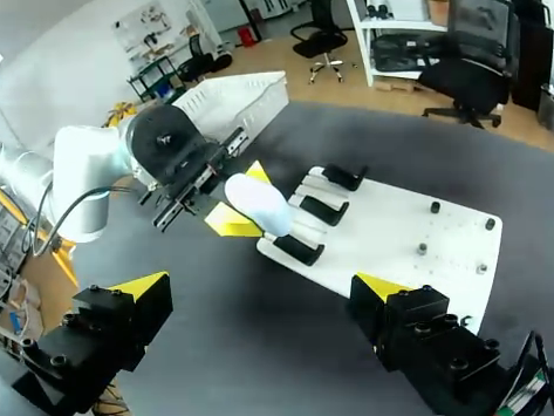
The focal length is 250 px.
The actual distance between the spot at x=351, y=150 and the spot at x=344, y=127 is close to 6.9 centimetres.
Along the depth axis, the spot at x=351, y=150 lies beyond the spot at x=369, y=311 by 30.1 centimetres.
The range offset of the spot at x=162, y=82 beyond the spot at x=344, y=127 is 260.6 centimetres.
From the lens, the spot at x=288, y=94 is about 214.9 centimetres away.
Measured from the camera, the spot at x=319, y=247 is 26.2 centimetres away.
